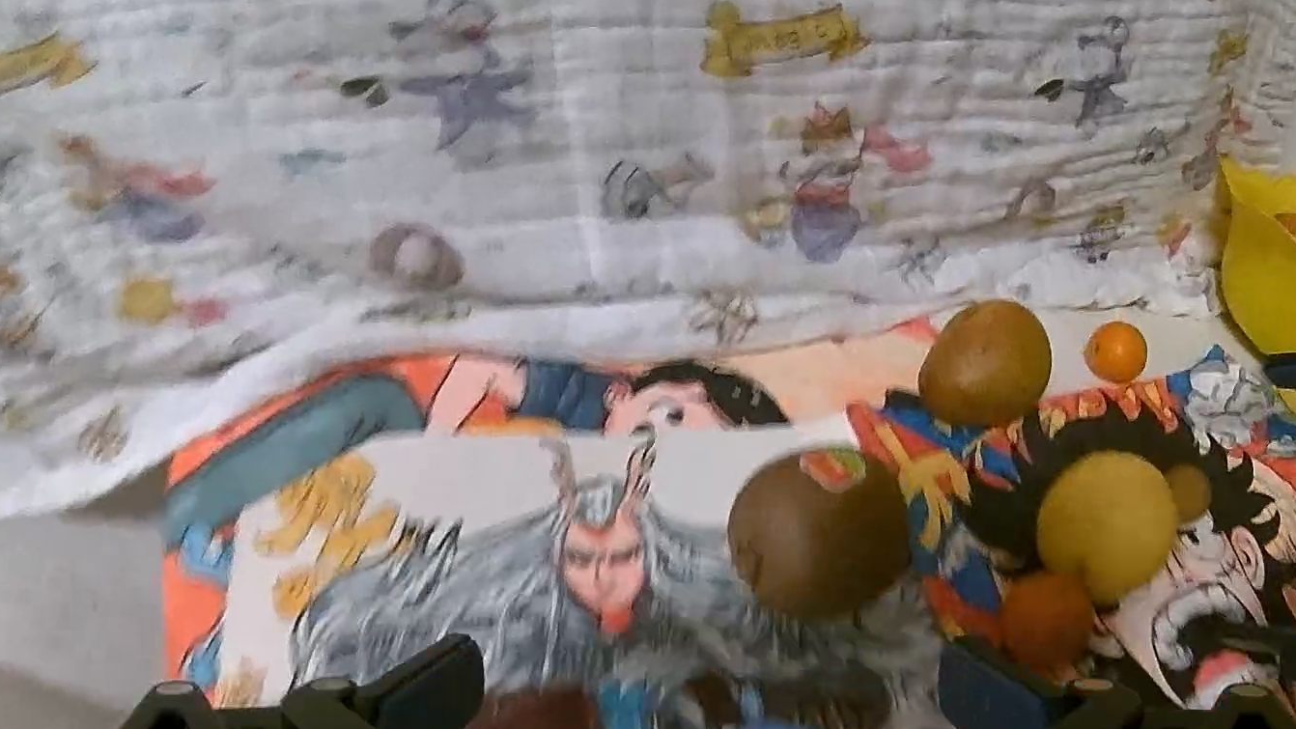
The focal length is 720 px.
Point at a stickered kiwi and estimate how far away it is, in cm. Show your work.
Location: (817, 538)
Edge pixels: (730, 552), (906, 518)
Apparent size = sqrt((906 - 730)^2 + (552 - 518)^2) = 179 px
Actual size ≈ 5.9 cm
Depth = focal length * actual size / apparent size = 720 * 5.9 / 179 = 23.7 cm
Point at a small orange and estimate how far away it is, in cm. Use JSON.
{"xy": [1116, 350], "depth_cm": 33.6}
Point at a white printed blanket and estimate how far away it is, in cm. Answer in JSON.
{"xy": [609, 89], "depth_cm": 24.1}
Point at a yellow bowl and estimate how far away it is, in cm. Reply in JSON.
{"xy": [1276, 282], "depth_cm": 33.4}
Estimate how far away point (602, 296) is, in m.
0.300
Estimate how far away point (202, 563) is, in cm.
21.8
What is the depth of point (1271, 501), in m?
0.284
